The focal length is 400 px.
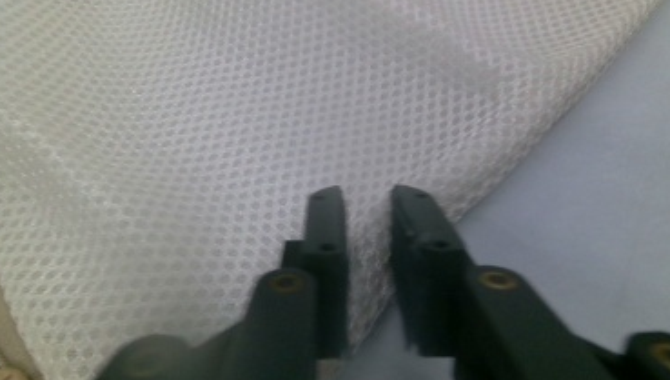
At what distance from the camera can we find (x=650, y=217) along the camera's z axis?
131 millimetres

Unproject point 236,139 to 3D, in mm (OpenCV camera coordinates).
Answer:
(-36, -18, 144)

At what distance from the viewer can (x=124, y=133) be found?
0.145 m

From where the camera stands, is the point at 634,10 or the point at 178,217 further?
the point at 634,10

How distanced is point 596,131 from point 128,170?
0.163 m

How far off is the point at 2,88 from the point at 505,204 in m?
0.186

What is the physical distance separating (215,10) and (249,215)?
107mm

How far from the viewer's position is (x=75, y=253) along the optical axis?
4.05 inches

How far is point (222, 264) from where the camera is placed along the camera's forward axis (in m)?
0.107

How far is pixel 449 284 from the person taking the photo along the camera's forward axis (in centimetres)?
7.3

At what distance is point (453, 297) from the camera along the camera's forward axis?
73 millimetres

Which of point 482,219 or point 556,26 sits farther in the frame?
point 556,26

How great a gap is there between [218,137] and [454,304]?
0.341 ft

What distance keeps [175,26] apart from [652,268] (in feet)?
0.667

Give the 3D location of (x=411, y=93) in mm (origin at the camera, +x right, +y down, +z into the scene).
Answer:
(28, -36, 147)

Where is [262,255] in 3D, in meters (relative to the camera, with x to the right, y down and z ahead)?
(-0.020, 0.018, 0.108)

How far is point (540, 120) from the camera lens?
0.424ft

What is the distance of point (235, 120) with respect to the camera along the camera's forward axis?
5.89 inches

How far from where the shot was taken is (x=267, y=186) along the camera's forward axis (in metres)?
0.128

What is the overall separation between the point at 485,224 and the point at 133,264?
0.323ft
